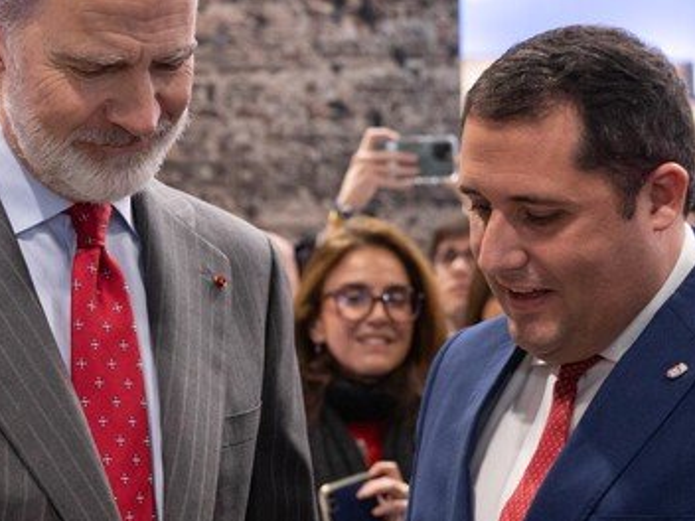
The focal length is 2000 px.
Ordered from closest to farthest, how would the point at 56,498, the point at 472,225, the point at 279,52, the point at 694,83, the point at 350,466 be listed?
the point at 56,498, the point at 472,225, the point at 350,466, the point at 279,52, the point at 694,83

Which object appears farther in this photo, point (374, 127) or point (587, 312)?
point (374, 127)

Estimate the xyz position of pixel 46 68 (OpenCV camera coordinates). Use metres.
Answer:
(-0.40, -0.25, 2.63)

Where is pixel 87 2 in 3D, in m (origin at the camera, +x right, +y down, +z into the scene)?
(-0.34, -0.34, 2.64)

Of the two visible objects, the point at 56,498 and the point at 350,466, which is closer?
the point at 56,498

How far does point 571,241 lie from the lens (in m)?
2.80

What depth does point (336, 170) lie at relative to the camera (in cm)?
668

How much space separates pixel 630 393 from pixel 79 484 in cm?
73

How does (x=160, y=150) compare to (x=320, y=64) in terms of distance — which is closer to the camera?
(x=160, y=150)

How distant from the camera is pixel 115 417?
8.63 ft

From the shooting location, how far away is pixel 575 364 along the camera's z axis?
9.29 feet

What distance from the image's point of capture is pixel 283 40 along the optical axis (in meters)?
6.65

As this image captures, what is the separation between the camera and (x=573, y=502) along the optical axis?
2609 millimetres

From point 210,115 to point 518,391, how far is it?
3733 mm

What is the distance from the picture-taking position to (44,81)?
2.63m

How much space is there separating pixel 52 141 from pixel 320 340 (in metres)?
2.59

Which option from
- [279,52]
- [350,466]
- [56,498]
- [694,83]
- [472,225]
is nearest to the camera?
[56,498]

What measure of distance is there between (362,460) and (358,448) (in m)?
0.03

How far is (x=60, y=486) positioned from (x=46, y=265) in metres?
0.35

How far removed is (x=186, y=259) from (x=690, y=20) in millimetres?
6038

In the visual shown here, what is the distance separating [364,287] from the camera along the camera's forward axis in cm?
519

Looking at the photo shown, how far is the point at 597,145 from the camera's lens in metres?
2.83

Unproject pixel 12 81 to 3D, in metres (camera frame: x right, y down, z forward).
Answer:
(-0.45, -0.24, 2.69)
